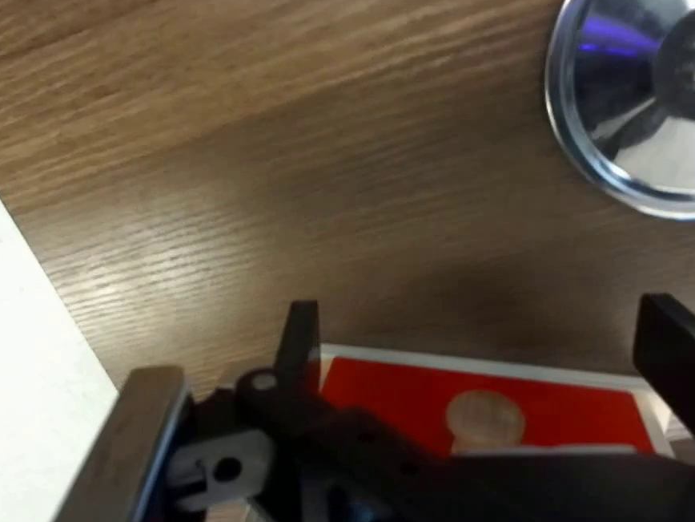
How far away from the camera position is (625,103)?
17.4cm

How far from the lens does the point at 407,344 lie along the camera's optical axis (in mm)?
243

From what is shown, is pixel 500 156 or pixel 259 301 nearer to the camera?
pixel 500 156

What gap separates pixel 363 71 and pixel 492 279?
3.54 inches

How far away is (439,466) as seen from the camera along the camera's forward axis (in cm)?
8.4

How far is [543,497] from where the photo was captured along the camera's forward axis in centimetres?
8.5

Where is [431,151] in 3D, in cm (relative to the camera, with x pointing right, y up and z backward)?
(3.0, 3.9, -20.4)

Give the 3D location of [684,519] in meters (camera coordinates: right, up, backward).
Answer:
(0.041, -0.032, -0.070)

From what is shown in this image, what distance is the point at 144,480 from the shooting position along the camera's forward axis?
89 millimetres

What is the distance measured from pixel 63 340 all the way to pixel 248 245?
118.0cm

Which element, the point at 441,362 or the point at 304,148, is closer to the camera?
the point at 304,148

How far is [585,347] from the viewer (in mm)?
225

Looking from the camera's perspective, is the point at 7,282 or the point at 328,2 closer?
the point at 328,2

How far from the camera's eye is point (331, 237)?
23.0cm

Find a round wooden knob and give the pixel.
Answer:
[484, 417]

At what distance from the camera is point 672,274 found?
0.20 meters

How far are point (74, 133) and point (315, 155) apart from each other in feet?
0.32

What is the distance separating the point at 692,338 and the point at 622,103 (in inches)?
3.14
